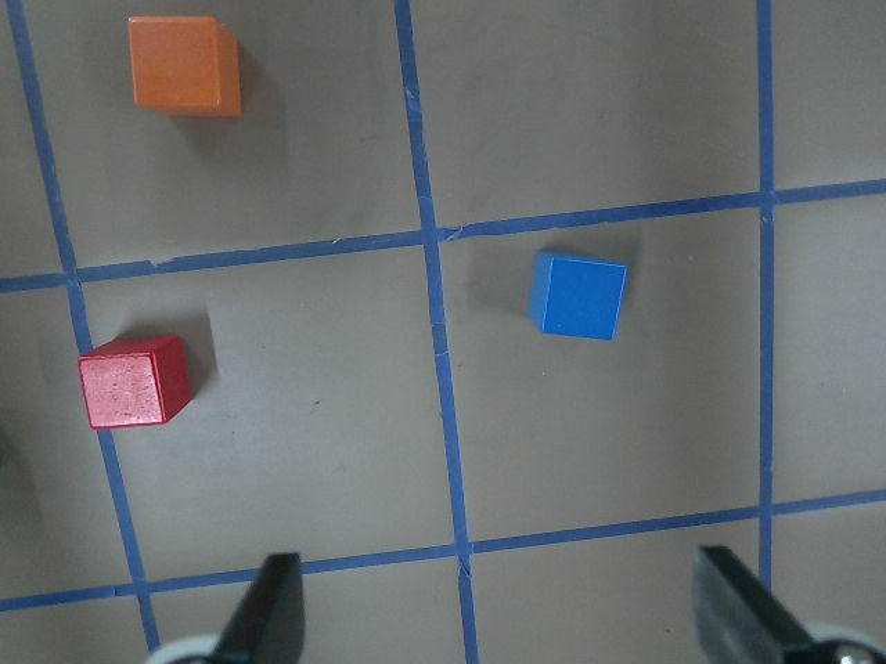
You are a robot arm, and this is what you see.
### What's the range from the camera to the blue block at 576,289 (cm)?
40.7

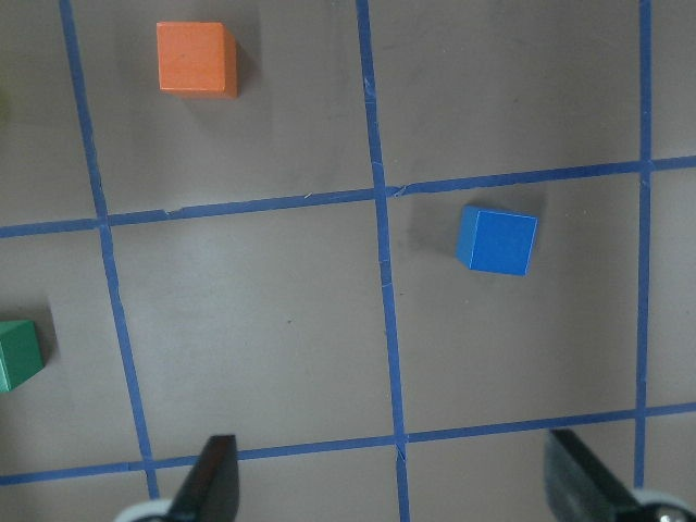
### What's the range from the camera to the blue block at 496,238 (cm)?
40.8

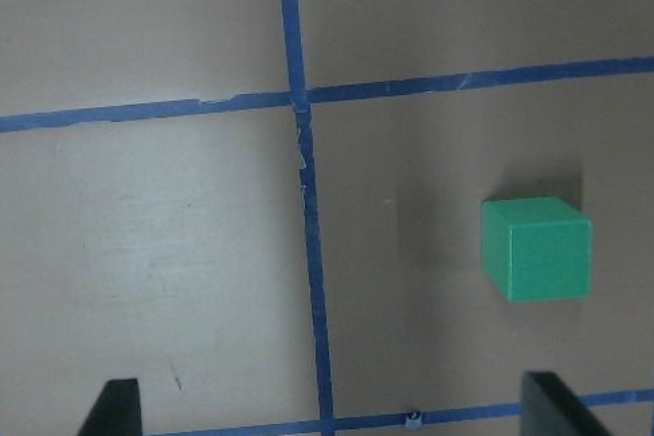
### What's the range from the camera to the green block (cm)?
36.2

